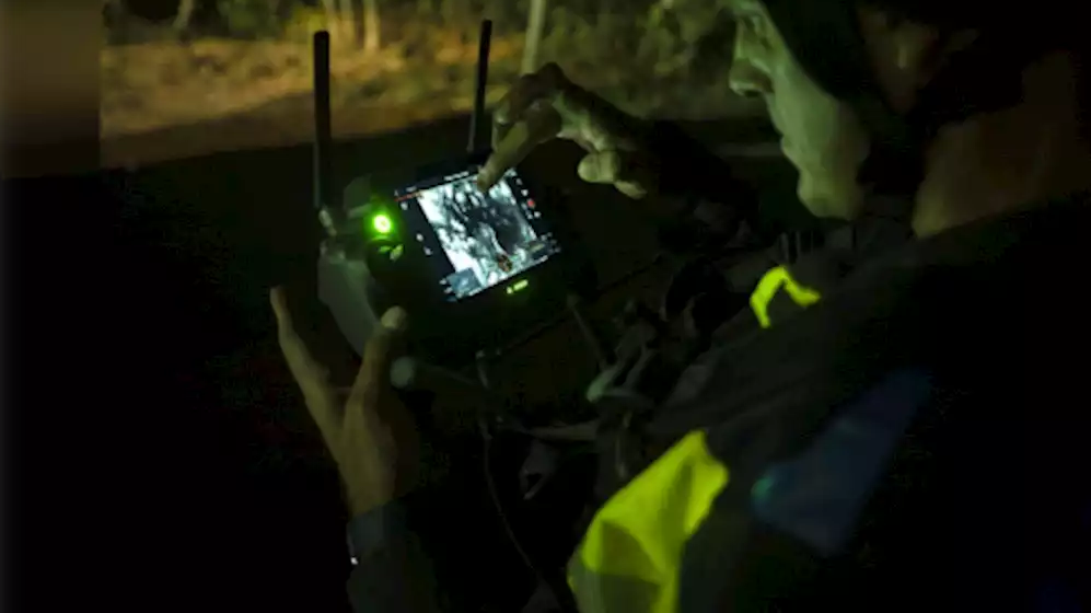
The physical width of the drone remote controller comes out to 27.8 centimetres.
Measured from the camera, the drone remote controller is 108.3 centimetres away.
